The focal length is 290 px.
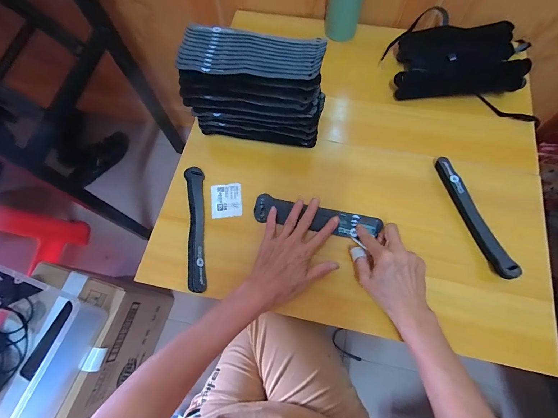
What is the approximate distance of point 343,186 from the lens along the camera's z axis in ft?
1.773

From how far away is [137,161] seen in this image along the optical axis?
3.722ft

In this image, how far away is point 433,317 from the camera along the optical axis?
13.62 inches

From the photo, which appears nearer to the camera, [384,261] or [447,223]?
[384,261]

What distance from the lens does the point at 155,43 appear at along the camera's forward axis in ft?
2.473

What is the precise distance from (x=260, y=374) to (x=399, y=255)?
0.940ft

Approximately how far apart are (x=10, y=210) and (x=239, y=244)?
86.5 cm

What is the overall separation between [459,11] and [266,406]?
78.5cm

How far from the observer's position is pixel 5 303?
0.635 m

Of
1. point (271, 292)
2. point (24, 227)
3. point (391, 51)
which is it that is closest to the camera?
point (271, 292)

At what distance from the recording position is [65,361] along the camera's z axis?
0.556 metres

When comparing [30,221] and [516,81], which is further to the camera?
[30,221]

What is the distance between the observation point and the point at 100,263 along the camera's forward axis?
3.180 ft

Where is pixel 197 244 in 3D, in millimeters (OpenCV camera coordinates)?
(-123, 54, 431)

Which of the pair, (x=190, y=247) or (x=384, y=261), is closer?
(x=384, y=261)

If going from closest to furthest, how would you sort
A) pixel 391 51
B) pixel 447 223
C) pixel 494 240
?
pixel 494 240 → pixel 447 223 → pixel 391 51

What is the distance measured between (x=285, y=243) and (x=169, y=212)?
20.9 centimetres

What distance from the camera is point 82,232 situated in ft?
3.788

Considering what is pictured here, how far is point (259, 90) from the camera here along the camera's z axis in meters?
0.418

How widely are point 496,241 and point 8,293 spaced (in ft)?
3.128

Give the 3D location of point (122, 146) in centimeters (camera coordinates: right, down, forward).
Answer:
(-70.7, -28.2, 128.9)

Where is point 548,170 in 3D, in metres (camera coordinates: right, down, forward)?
(0.774, -0.110, 0.819)

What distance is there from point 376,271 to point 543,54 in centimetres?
64.1
